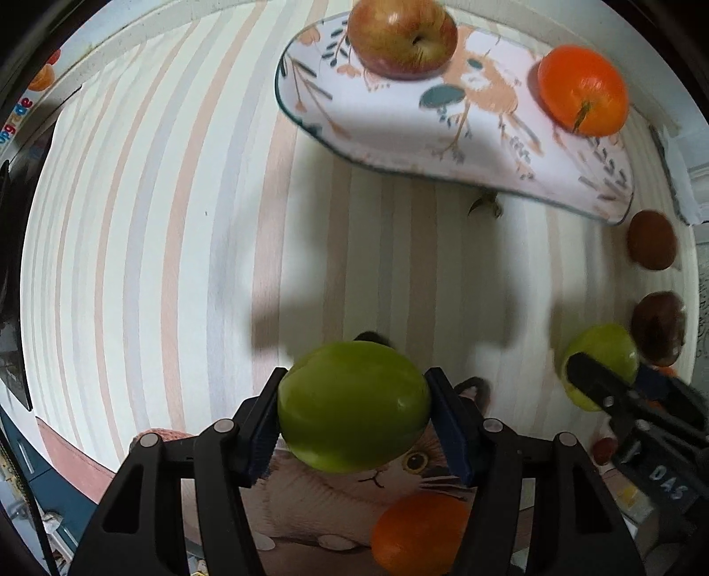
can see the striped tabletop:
Yes.
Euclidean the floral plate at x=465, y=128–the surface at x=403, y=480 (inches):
8.3
